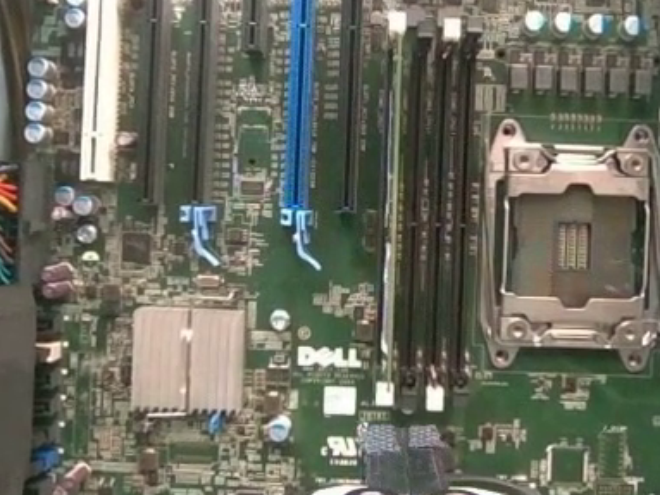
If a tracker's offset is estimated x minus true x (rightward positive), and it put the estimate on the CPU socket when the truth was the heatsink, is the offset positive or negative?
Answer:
positive
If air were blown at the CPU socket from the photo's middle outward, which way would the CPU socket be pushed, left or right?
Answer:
right
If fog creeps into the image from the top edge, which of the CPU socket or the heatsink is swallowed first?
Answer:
the CPU socket
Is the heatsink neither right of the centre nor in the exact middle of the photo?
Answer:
yes
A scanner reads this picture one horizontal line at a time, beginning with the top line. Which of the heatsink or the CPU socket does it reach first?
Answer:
the CPU socket
